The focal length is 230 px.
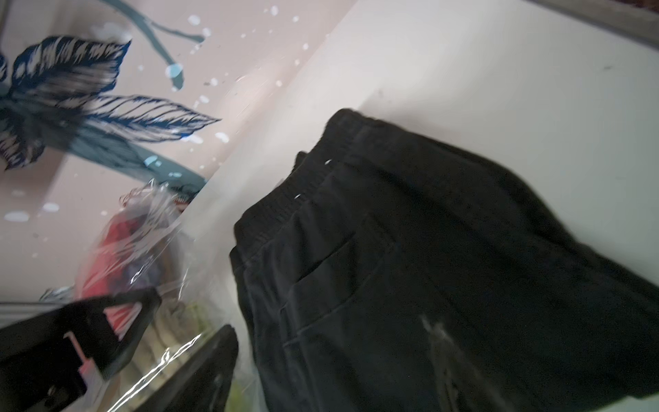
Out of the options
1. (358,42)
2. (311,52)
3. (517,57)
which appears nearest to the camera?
(517,57)

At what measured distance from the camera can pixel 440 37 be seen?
0.826 feet

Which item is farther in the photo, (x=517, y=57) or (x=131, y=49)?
(x=131, y=49)

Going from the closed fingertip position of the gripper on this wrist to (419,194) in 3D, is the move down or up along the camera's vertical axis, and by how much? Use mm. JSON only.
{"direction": "up", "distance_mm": 57}

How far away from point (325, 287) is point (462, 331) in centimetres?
9.8

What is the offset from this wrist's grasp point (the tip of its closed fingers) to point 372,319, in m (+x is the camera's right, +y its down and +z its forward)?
(0.029, 0.025, 0.067)

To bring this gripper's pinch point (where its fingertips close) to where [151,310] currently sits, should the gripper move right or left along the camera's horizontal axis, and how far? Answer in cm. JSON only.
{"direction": "left", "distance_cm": 14.6}

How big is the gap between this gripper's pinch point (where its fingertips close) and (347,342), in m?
0.087

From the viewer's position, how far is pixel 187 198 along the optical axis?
0.580 metres

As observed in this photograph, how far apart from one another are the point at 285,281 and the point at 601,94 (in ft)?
0.895

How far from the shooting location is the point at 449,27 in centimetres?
24.8

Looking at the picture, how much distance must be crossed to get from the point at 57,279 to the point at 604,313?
1033 millimetres

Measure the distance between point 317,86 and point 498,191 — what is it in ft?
1.016

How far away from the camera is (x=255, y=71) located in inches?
17.13

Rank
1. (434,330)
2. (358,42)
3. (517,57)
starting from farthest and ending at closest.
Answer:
(358,42) → (517,57) → (434,330)

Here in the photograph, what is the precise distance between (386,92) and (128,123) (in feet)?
1.561

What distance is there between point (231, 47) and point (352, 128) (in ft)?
1.084

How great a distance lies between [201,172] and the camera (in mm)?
544

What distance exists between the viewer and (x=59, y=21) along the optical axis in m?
0.321

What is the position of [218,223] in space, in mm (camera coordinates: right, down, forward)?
(-210, 35, 433)

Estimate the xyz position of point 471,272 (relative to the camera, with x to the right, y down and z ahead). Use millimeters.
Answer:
(87, 39, 142)

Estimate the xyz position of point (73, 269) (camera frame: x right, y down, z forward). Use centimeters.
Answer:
(-69.9, 16.8, 62.9)

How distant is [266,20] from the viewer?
1.280ft

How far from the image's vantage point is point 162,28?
361 mm

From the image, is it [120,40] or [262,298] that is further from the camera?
[120,40]

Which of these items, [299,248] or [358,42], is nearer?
[299,248]

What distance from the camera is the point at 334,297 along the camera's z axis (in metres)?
0.184
